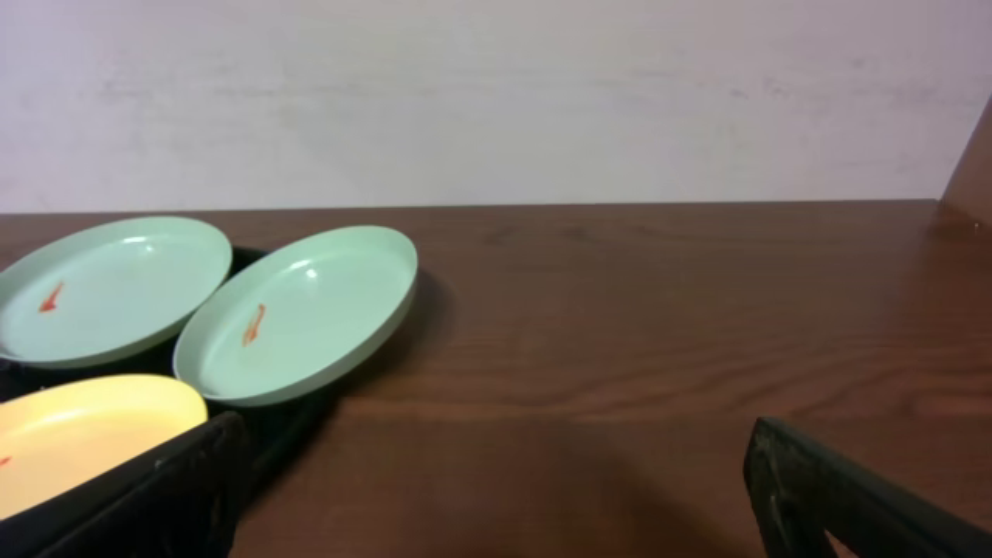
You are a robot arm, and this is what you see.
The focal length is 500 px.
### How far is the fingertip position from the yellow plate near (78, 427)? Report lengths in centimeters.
33.8 centimeters

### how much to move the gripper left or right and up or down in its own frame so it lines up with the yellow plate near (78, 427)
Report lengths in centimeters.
left by 25.7 centimeters / down by 14.1 centimeters

